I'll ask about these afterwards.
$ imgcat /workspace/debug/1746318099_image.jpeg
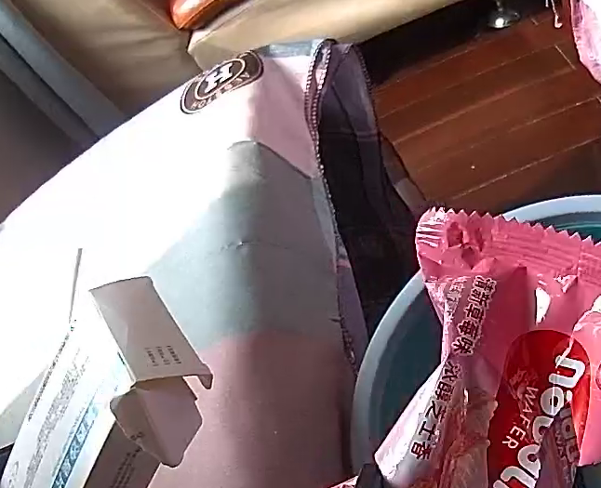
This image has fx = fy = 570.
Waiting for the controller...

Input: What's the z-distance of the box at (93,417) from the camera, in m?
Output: 0.155 m
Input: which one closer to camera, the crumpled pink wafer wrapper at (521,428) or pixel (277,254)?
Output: the crumpled pink wafer wrapper at (521,428)
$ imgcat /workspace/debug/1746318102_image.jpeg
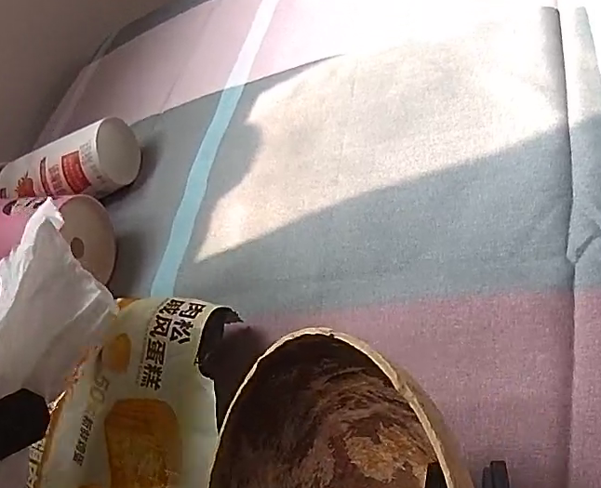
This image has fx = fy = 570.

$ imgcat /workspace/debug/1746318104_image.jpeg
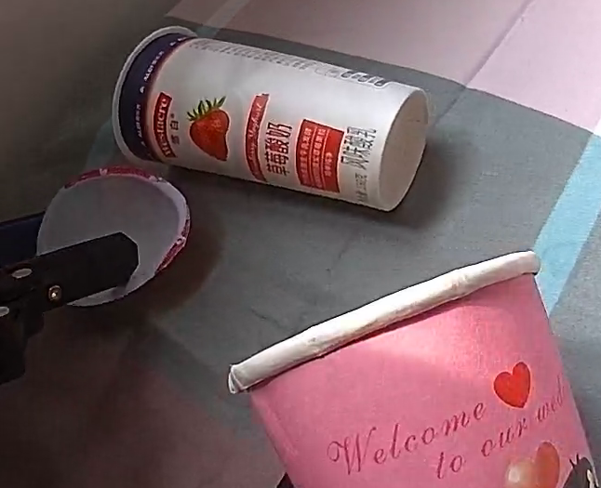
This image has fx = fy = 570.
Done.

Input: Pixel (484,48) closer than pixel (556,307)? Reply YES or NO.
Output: NO
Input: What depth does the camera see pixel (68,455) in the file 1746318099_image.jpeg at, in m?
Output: 0.158 m
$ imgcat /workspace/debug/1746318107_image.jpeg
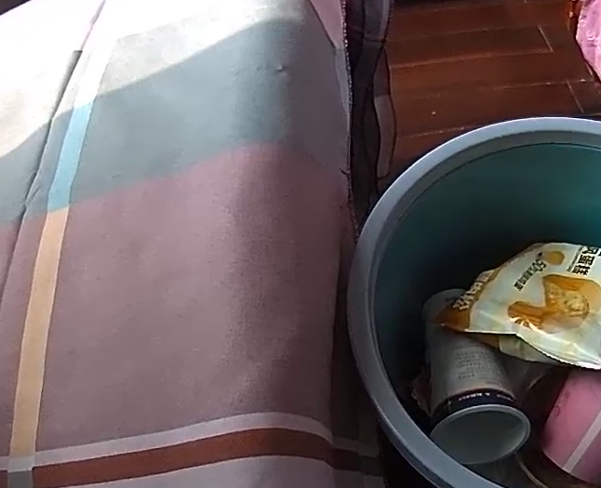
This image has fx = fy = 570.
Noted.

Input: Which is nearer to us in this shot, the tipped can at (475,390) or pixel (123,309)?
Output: pixel (123,309)
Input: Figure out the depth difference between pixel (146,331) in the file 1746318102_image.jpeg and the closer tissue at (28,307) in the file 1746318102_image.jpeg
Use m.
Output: 0.045 m
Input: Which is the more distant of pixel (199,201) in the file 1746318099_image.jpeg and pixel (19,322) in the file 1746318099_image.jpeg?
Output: pixel (19,322) in the file 1746318099_image.jpeg
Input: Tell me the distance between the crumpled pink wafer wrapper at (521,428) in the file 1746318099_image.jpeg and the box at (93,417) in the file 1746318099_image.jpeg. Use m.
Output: 0.119 m
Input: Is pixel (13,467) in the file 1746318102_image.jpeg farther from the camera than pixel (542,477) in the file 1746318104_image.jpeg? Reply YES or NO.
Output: YES
